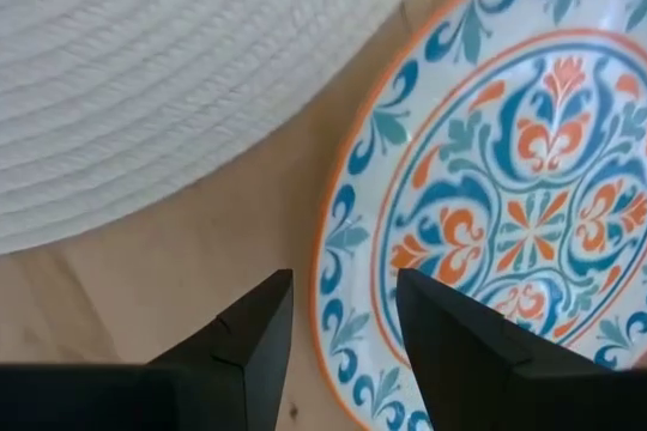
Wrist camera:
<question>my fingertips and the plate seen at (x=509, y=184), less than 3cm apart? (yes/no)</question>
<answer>No.</answer>
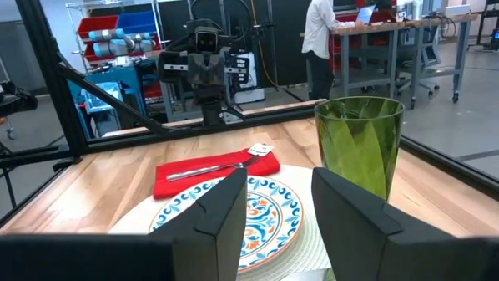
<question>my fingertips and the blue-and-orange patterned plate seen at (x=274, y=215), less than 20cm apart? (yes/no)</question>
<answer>No.</answer>
